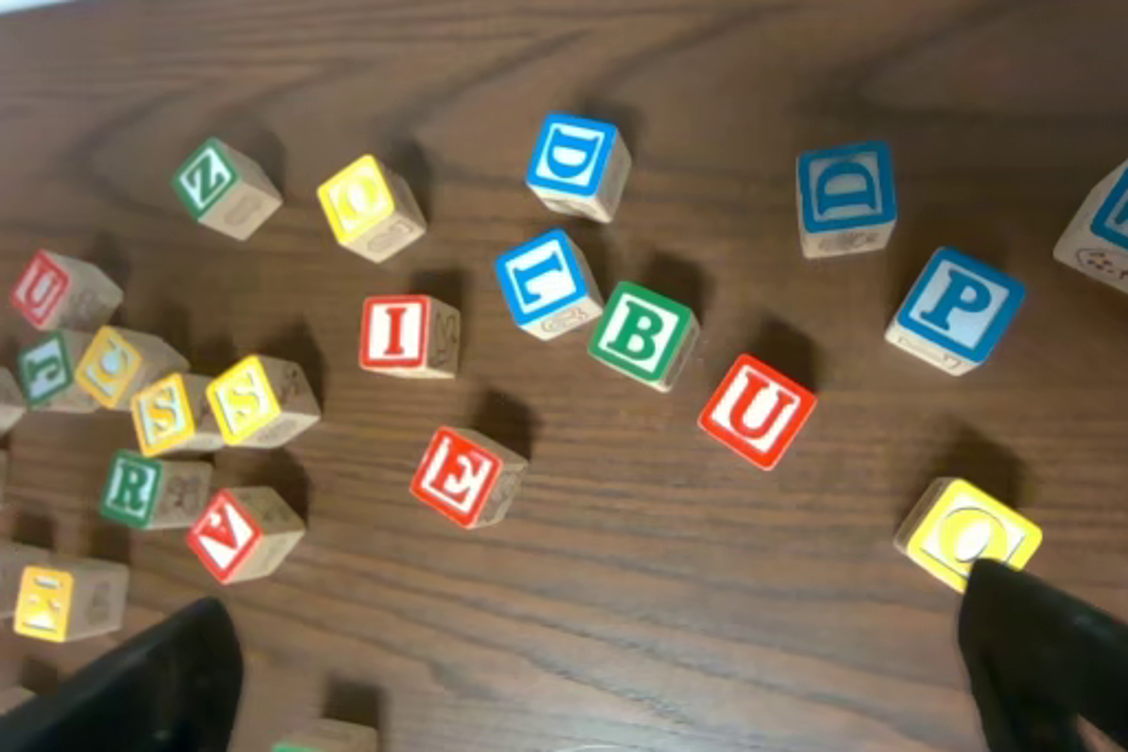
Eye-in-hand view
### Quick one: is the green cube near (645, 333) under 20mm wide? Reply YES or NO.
NO

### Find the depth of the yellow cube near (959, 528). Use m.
The estimated depth of the yellow cube near (959, 528) from the camera is 0.223m.

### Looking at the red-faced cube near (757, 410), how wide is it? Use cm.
A gripper closing on the red-faced cube near (757, 410) needs an opening of about 3.1cm.

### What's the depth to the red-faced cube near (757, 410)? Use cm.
The red-faced cube near (757, 410) has a depth from the camera of 24.4cm.

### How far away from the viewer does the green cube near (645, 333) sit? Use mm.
From the lens, the green cube near (645, 333) is about 259mm away.

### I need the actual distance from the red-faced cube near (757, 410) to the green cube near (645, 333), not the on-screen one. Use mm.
Taking depth into account, the red-faced cube near (757, 410) and the green cube near (645, 333) are 48mm apart.

